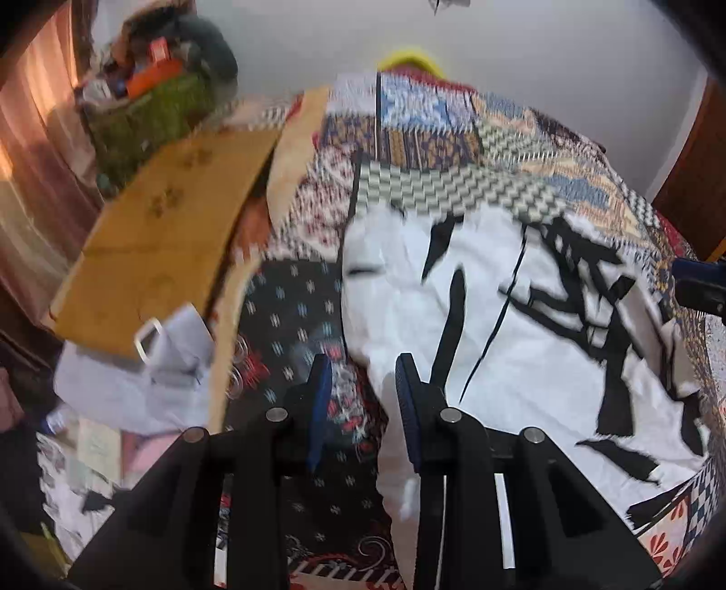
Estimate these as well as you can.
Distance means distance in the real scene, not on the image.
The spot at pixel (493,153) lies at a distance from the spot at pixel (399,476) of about 48.6 cm.
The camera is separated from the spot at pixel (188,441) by 6.1 cm.
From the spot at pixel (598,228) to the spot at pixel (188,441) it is 37.2 cm.
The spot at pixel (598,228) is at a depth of 22.4 cm.
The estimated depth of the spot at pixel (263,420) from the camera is 7.3 cm.
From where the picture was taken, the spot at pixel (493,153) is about 40.4 cm away.
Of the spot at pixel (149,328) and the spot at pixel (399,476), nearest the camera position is the spot at pixel (399,476).
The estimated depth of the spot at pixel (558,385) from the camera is 14.0 cm.
